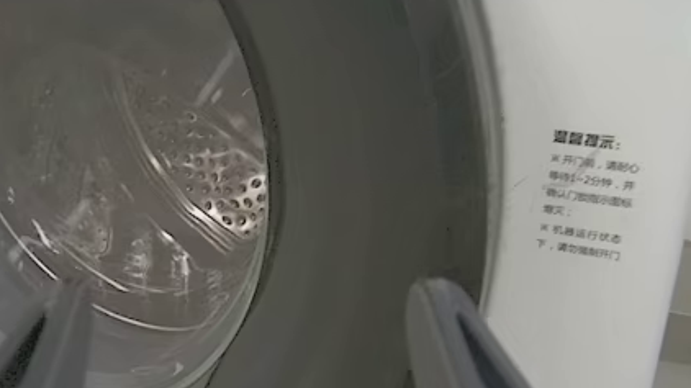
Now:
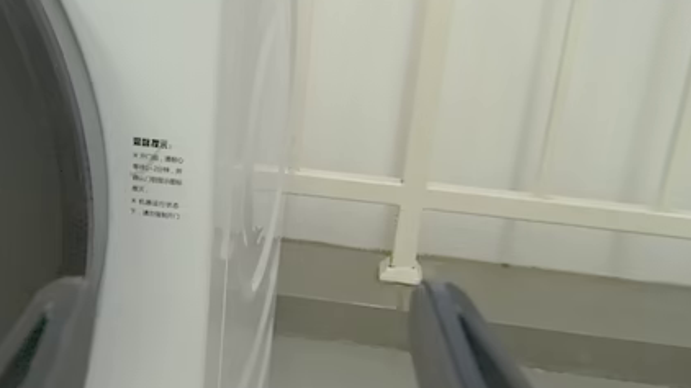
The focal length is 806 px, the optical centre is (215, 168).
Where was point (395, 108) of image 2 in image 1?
out of view
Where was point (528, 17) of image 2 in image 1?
out of view
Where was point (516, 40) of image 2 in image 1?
out of view
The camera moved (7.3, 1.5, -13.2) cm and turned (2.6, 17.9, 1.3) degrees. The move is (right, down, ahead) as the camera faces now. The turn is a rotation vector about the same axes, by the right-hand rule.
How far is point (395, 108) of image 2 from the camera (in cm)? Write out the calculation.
Same point in image 1: out of view, so can't triangulate
Estimated depth ≈ 124.8 cm
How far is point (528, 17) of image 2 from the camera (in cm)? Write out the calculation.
Same point in image 1: out of view, so can't triangulate
Estimated depth ≈ 120.3 cm
